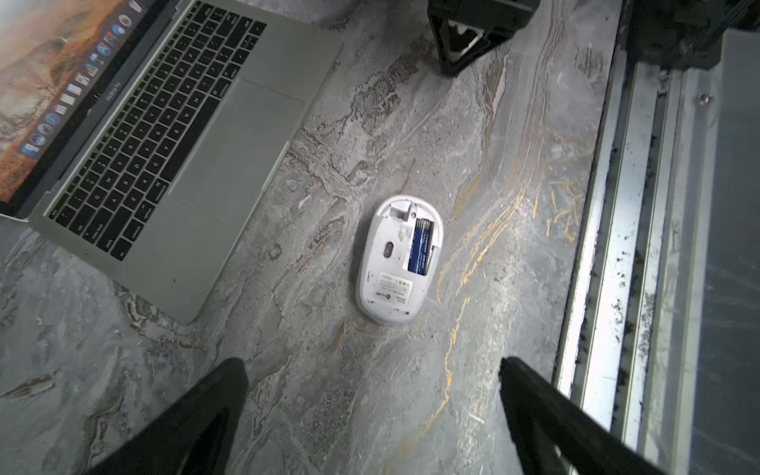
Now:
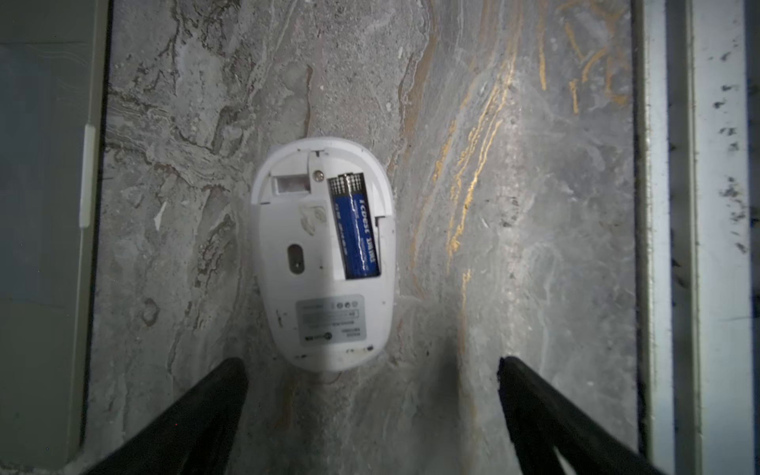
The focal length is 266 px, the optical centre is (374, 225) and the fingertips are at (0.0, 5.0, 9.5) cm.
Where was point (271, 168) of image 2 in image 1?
[391, 202]
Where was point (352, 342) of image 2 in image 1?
[399, 305]
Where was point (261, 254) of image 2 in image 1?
[373, 240]
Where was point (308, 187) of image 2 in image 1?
[405, 218]
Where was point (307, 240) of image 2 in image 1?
[397, 242]
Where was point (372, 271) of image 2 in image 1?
[421, 272]
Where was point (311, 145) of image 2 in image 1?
[412, 199]
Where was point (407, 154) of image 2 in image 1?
[453, 222]
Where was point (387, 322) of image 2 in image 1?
[420, 302]
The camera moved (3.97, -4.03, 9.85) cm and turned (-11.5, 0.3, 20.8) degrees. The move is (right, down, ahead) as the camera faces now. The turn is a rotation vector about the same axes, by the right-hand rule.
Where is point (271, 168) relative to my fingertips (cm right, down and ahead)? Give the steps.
Same point in image 1: (391, 202)
Lens distortion: small
Without the rotation = (391, 202) rotated by (11.5, -0.3, -20.8) degrees = (371, 143)
Disparity in x = 371 - 271 = 100 px
Pixels from centre = 371 - 374 = -3 px
Depth = (focal length * move right - pixels from centre * move ahead) / disparity = (266 * 3.97 - (-3) * 9.85) / 100 = (1056.02 - (-29.55)) / 100 = 1085.57 / 100 = 10.9 cm
Right of the camera = (x - centre x) * depth / focal length = (271 - 374) * 10.9 / 266 = -4.2 cm
Down from the camera = (y - centre y) * depth / focal length = (168 - 225) * 10.9 / 266 = -2.3 cm
Offset = (right, down, depth) - fingertips = (-4.2, -2.3, 10.9) - (0.0, 5.0, 9.5) = (-4.2, -7.3, 1.4) cm
Between the fingers? no
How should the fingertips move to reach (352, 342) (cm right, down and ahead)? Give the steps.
Same point in image 1: (399, 305)
Lens distortion: small
Without the rotation = (399, 305) rotated by (11.5, -0.3, -20.8) degrees = (413, 237)
Disparity in y = 237 - 342 = -105 px
Pixels from centre = 237 - 225 = 12 px
Depth = (focal length * move down - pixels from centre * move ahead) / disparity = (266 * (-4.03) - 12 * 9.85) / (-105) = (-1071.98 - 118.2) / (-105) = -1190.18 / (-105) = 11.3 cm
Right of the camera ≈ -0.9 cm
Down from the camera ≈ 4.7 cm
Offset = (right, down, depth) - fingertips = (-0.9, 4.7, 11.3) - (0.0, 5.0, 9.5) = (-0.9, -0.3, 1.8) cm
Between the fingers? no
